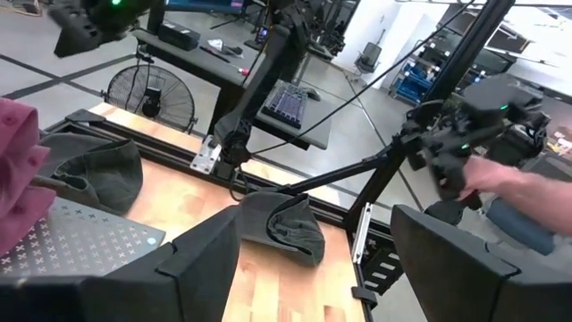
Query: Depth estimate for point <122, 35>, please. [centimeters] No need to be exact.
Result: 45 cm
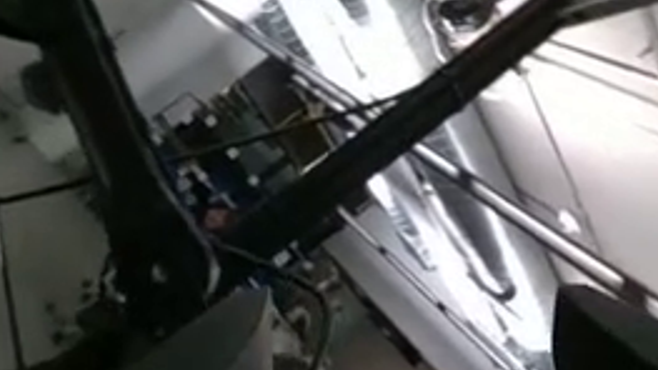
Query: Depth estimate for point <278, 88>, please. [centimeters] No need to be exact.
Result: 591 cm
